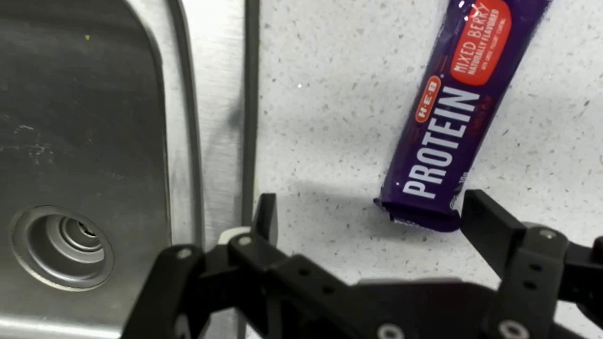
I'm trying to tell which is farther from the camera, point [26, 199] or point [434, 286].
Point [26, 199] lies farther out.
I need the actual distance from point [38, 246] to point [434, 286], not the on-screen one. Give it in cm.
Estimated: 46.3 cm.
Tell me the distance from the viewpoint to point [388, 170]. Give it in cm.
I'd estimate 19.0 cm.
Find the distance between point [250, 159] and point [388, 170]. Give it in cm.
They're about 7.7 cm apart.
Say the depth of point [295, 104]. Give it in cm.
Around 17.8 cm.
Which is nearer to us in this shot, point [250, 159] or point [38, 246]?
Point [250, 159], by the look of it.
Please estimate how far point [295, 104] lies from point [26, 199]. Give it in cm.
Approximately 34.6 cm.
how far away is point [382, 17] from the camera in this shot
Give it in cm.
Maybe 16.0 cm.
